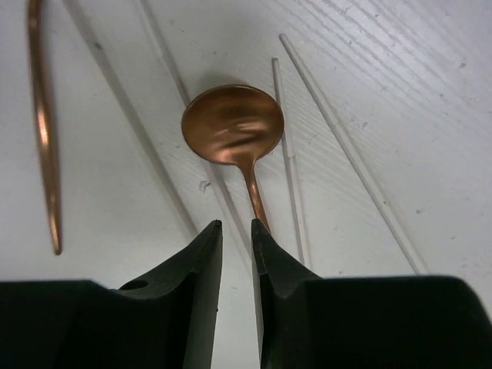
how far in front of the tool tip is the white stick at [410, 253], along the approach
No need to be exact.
0.01 metres
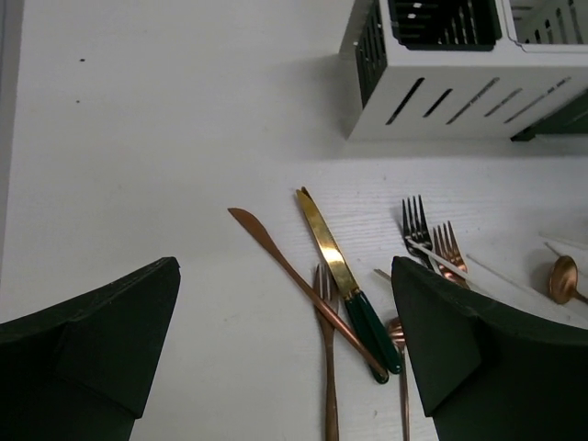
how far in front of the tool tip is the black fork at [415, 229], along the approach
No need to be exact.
0.14 metres
